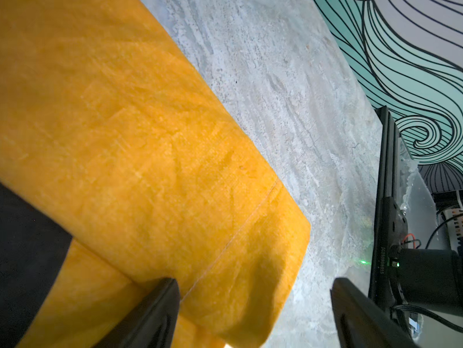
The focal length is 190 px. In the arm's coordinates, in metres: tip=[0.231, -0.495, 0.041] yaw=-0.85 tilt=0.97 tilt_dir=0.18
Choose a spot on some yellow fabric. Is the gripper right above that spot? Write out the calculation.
Yellow fabric: pixel (130, 134)
Where the gripper would land: (231, 278)
Offset right in the image ~ -0.061 m
Offset up in the image ~ 0.066 m
Image right, in the arm's axes = (cos(yaw), sin(yaw)) = (cos(-0.85), sin(-0.85)) = (0.660, -0.751)
Image up, in the arm's axes = (-sin(yaw), cos(yaw)) = (0.751, 0.660)
Move = offset right * image right + offset up * image up = -0.061 * (0.660, -0.751) + 0.066 * (0.751, 0.660) = (0.009, 0.089) m
Target = tip + move = (0.231, -0.495) + (0.009, 0.089) = (0.240, -0.406) m
Length of the move = sqrt(0.009**2 + 0.089**2) = 0.089 m
Lined up (within 0.02 m)? 0.089 >= 0.02, so no
